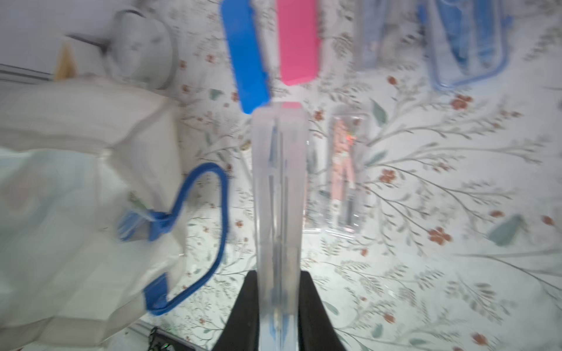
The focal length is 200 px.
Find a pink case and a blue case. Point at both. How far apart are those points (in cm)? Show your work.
Pink case: at (299, 41), depth ≈ 23.9 cm
Blue case: at (250, 76), depth ≈ 27.9 cm
Offset across the image ≈ 6.8 cm
Depth offset = 27.9 - 23.9 = 4.0 cm
Total distance = √(offset across the image² + depth offset²) = √(6.8² + 4.0²) = 7.9 cm
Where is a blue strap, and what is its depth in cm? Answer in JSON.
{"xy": [157, 306], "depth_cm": 26.3}
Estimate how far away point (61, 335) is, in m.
0.242
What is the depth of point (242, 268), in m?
0.362
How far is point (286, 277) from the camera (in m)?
0.073
